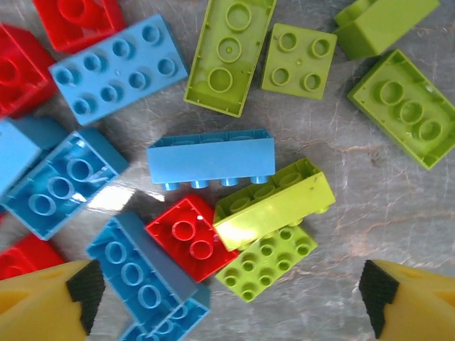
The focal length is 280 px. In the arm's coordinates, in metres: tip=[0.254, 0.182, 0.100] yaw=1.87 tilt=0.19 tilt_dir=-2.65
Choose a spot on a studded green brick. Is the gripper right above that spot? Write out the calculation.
Studded green brick: at (266, 263)
Where the gripper would land: (235, 194)
Offset right in the image ≈ 0.021 m
Offset up in the image ≈ -0.048 m
Image right, in the arm's axes = (cos(yaw), sin(yaw)) = (cos(1.87), sin(1.87)) = (-0.295, 0.956)
Image up, in the arm's axes = (-sin(yaw), cos(yaw)) = (-0.956, -0.295)
Move = offset right × image right + offset up × image up = 0.021 × (-0.295, 0.956) + (-0.048) × (-0.956, -0.295) = (0.040, 0.034) m
Target = tip + move = (0.254, 0.182) + (0.040, 0.034) = (0.294, 0.216) m
Length of the move = √(0.040² + 0.034²) = 0.052 m
Lined up (within 0.02 m)? 0.052 ≥ 0.02, so no
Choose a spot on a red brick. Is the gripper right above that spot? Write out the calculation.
Red brick: at (188, 238)
Where the gripper would land: (235, 194)
Offset right in the image ≈ -0.027 m
Offset up in the image ≈ -0.023 m
Image right, in the arm's axes = (cos(yaw), sin(yaw)) = (cos(1.87), sin(1.87)) = (-0.295, 0.956)
Image up, in the arm's axes = (-sin(yaw), cos(yaw)) = (-0.956, -0.295)
Move = offset right × image right + offset up × image up = -0.027 × (-0.295, 0.956) + (-0.023) × (-0.956, -0.295) = (0.030, -0.019) m
Target = tip + move = (0.254, 0.182) + (0.030, -0.019) = (0.284, 0.163) m
Length of the move = √(0.030² + (-0.019)²) = 0.036 m
Lined up (within 0.02 m)? 0.036 ≥ 0.02, so no
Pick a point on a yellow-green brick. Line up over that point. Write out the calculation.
Yellow-green brick: at (274, 202)
Where the gripper would land: (235, 194)
Offset right in the image ≈ 0.021 m
Offset up in the image ≈ 0.003 m
Image right, in the arm's axes = (cos(yaw), sin(yaw)) = (cos(1.87), sin(1.87)) = (-0.295, 0.956)
Image up, in the arm's axes = (-sin(yaw), cos(yaw)) = (-0.956, -0.295)
Move = offset right × image right + offset up × image up = 0.021 × (-0.295, 0.956) + 0.003 × (-0.956, -0.295) = (-0.009, 0.019) m
Target = tip + move = (0.254, 0.182) + (-0.009, 0.019) = (0.245, 0.201) m
Length of the move = √((-0.009)² + 0.019²) = 0.021 m
Lined up before the move (within 0.02 m)? 0.021 ≥ 0.02, so no
